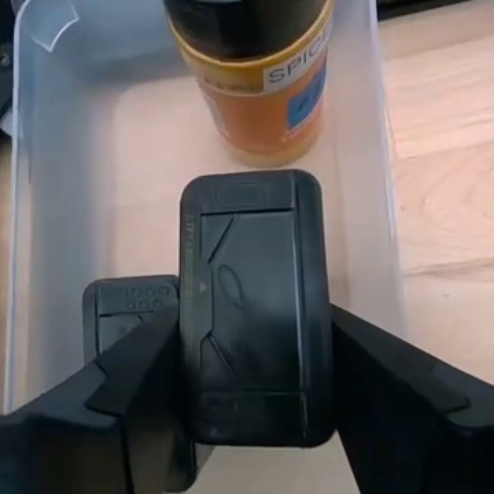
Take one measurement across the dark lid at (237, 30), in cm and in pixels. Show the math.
Physical span ≈ 3.3 cm
Edge pixels: (177, 30), (306, 30)
Span in pixels = 306 - 177 = 129 px
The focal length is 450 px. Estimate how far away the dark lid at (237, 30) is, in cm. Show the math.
Depth = focal length * physical span / span in pixels = 450 * 3.3 / 129 = 11.5 cm
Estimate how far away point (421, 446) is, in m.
0.061
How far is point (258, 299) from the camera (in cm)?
8.5
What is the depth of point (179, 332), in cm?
8.9
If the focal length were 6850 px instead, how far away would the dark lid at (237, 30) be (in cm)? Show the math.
Depth = focal length * physical span / span in pixels = 6850 * 3.3 / 129 = 175.2 cm
